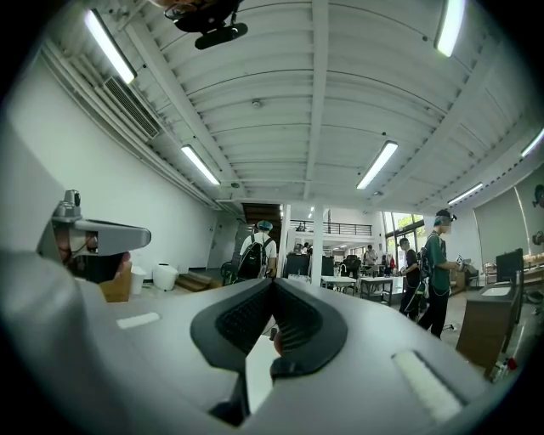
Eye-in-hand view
Is the point at (x=161, y=222) at less than 590 cm from the camera? Write 1 for yes and 0 for no.
Answer: 1
Is the point at (x=209, y=129) at less than 330 cm from the camera? Write 1 for yes and 0 for no.
Answer: 1
Is the point at (x=176, y=157) at less than 600 cm from the camera? Write 1 for yes and 0 for no.
Answer: 1
Is the point at (x=241, y=107) at less than 300 cm from the camera? Write 1 for yes and 0 for no.
Answer: 1
Is the point at (x=224, y=166) at less than 390 cm from the camera? Write 1 for yes and 0 for no.
Answer: 1
Is the point at (x=206, y=195) at less than 700 cm from the camera? Write 1 for yes and 0 for no.
Answer: 1
If you measured straight from the point at (x=161, y=222) to the point at (x=206, y=195) with a ruler, what would you get? Roughly is fine. Reply in plain English.
Answer: Close to 154 cm.
